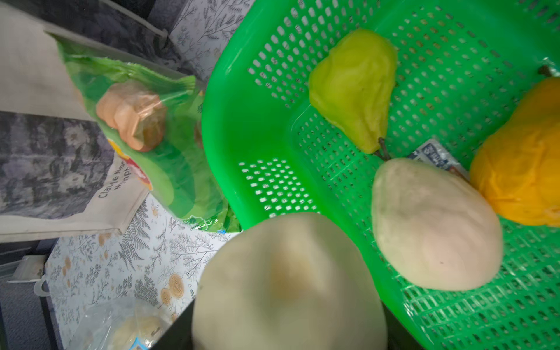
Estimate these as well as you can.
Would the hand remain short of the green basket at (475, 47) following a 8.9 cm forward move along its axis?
yep
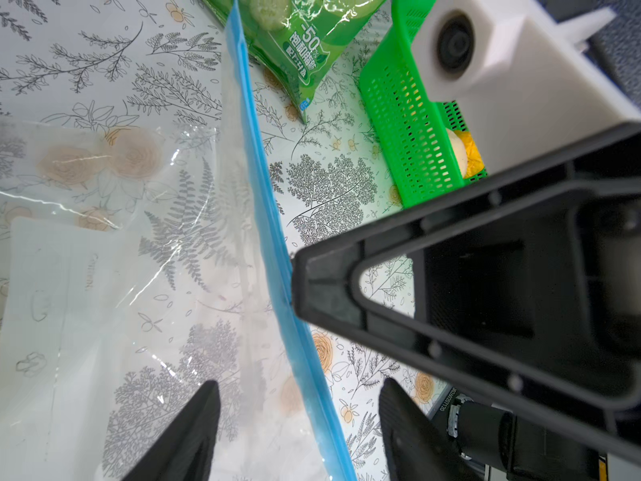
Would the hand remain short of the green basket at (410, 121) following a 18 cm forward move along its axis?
yep
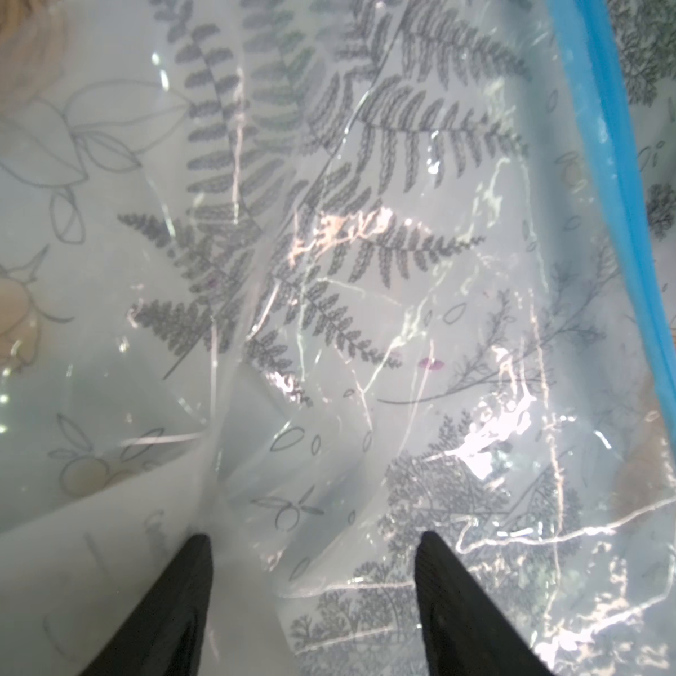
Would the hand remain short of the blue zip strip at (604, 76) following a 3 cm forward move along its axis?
yep
